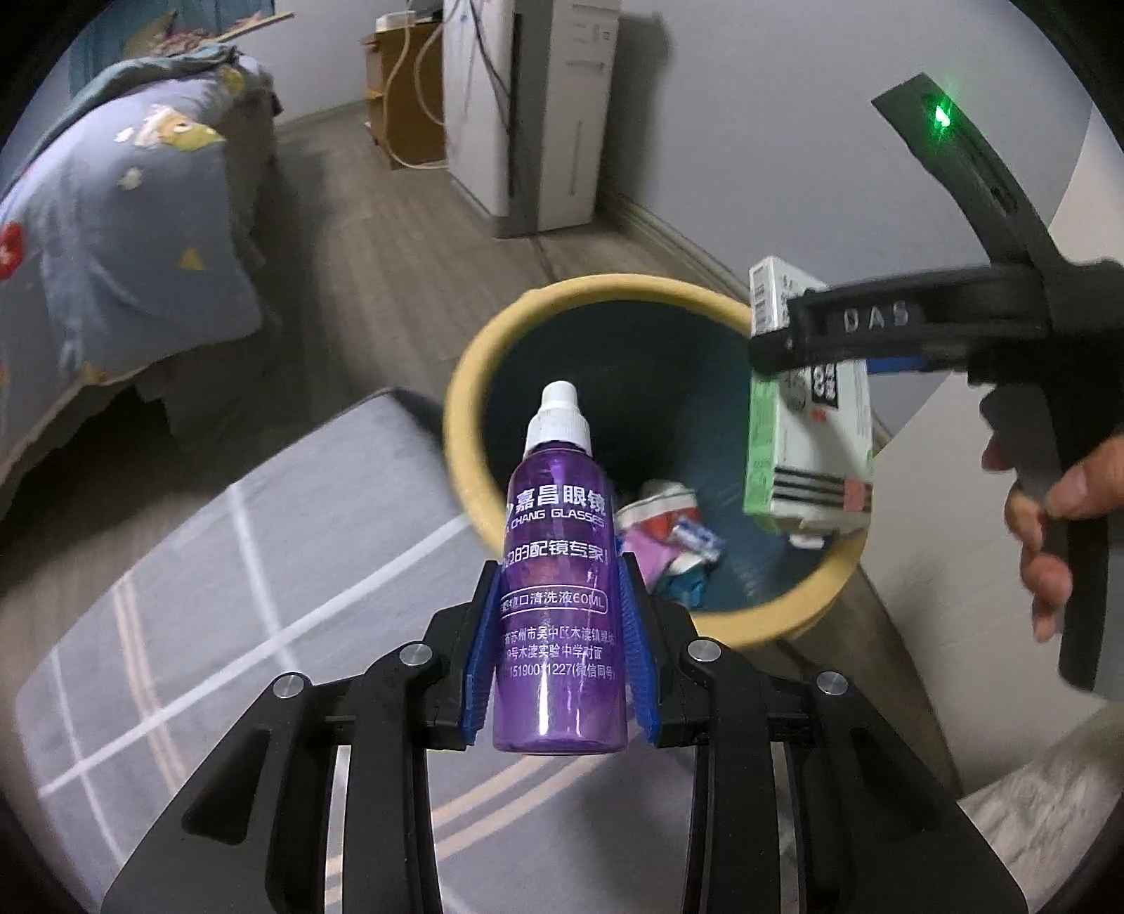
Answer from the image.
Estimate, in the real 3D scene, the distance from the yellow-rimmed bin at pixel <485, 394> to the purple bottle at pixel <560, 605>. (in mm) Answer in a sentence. Between the yellow-rimmed bin at pixel <485, 394> and the purple bottle at pixel <560, 605>, the distance is 164mm.
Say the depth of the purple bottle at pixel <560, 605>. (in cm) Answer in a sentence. From the lens, the purple bottle at pixel <560, 605> is about 9.8cm away.
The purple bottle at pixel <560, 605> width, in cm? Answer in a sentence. From the image, the width of the purple bottle at pixel <560, 605> is estimated at 3.1cm.
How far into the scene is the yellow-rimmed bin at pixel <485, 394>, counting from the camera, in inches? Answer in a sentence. Seen from the camera, the yellow-rimmed bin at pixel <485, 394> lies at a depth of 9.4in.
